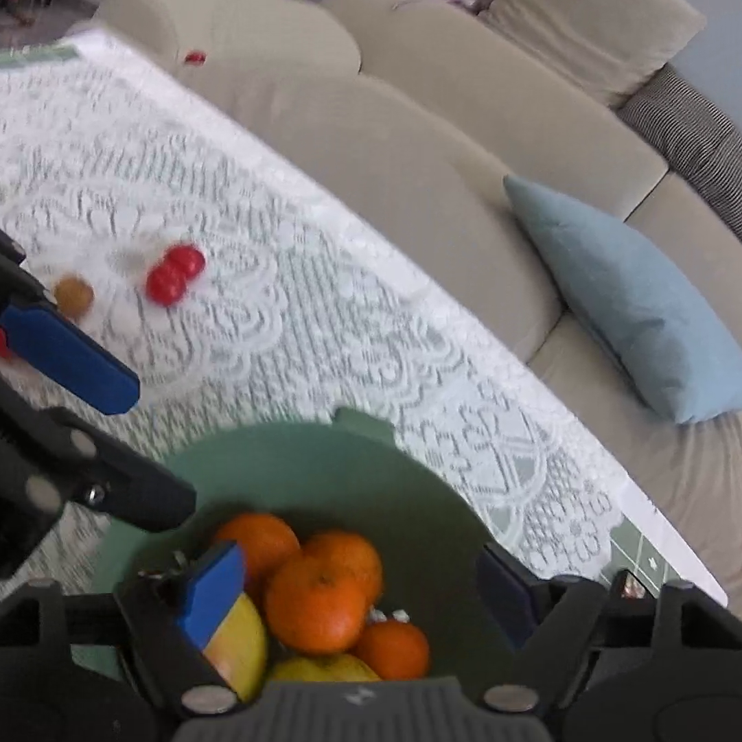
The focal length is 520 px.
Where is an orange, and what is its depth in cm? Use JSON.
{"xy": [317, 609], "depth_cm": 20.4}
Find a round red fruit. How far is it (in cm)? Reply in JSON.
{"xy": [164, 284], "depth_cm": 32.7}
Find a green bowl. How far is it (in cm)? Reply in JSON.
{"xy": [320, 476], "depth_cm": 25.3}
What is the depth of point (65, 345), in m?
0.140
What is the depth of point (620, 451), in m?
0.553
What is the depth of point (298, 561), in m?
0.223
